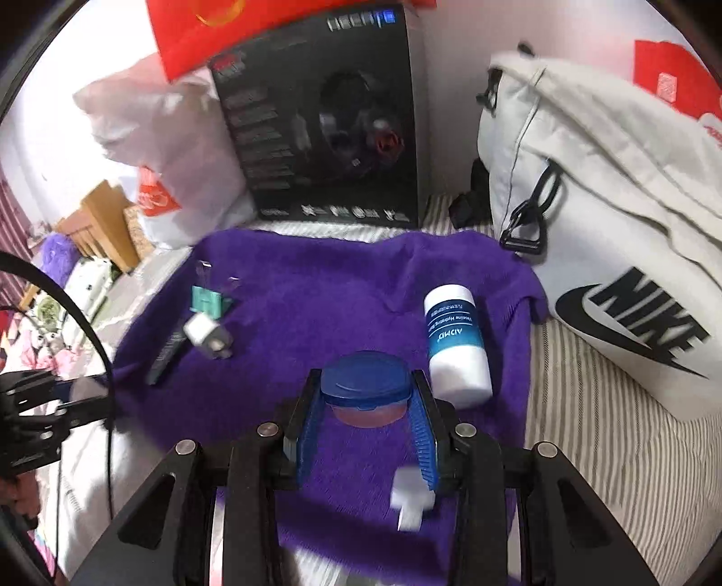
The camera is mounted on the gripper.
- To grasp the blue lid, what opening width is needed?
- 3.5 centimetres
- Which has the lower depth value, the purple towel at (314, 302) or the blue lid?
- the blue lid
